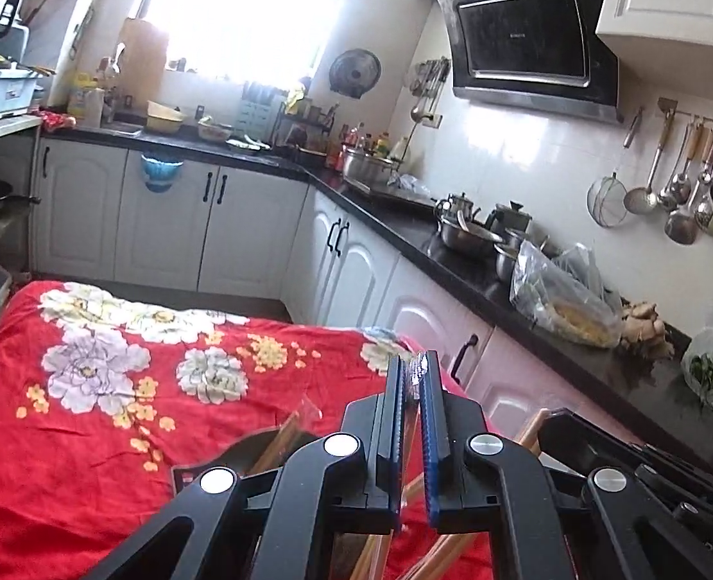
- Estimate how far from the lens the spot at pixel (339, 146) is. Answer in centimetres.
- 204.7 centimetres
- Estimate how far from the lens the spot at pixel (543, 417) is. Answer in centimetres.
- 14.5 centimetres
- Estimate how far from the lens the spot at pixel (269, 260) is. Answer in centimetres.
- 180.4 centimetres
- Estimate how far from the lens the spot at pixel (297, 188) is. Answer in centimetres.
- 170.1 centimetres
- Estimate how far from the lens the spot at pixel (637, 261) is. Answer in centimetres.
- 94.8 centimetres
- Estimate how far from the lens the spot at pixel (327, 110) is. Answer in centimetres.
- 205.6 centimetres
